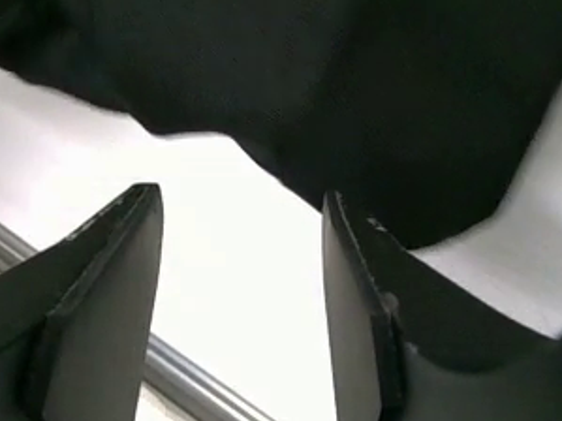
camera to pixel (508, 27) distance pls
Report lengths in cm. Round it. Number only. 19
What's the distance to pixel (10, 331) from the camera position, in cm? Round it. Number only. 8
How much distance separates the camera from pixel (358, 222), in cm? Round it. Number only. 13
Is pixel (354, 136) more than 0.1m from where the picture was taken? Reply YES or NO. YES.
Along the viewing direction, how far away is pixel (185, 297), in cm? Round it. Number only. 34
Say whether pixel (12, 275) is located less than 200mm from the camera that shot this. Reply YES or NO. YES.
